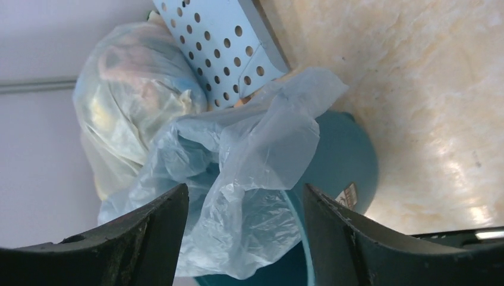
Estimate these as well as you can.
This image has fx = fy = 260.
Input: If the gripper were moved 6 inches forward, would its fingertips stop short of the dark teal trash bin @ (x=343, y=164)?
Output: no
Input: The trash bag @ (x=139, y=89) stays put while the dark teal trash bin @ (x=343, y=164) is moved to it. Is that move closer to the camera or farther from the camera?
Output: farther
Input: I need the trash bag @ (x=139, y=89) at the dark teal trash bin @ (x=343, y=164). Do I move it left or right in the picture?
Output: right
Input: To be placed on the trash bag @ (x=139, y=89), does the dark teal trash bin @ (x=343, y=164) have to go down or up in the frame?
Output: up
